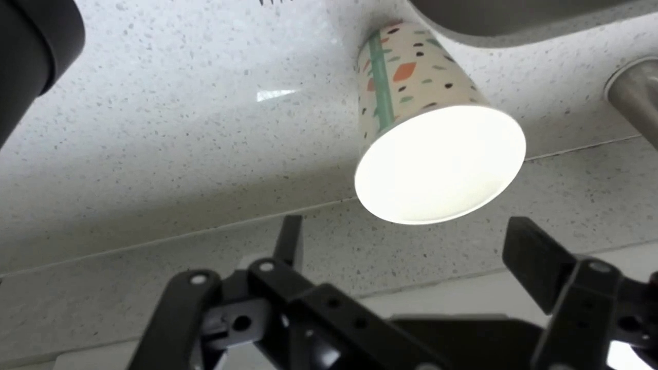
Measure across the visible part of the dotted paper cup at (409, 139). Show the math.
True span ≈ 8.2 cm
Endpoints: (356, 191), (471, 80)
Span in pixels = √((471 − 356)² + (191 − 80)²) = 160 px
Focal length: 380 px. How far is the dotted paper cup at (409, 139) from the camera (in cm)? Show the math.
Depth = focal length × true span ÷ span in pixels = 380 × 8.2 ÷ 160 = 19.5 cm
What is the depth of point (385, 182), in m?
0.210
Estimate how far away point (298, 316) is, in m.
0.091
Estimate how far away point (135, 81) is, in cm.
26.4
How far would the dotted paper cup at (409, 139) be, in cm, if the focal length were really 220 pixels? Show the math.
Depth = focal length × true span ÷ span in pixels = 220 × 8.2 ÷ 160 = 11.3 cm
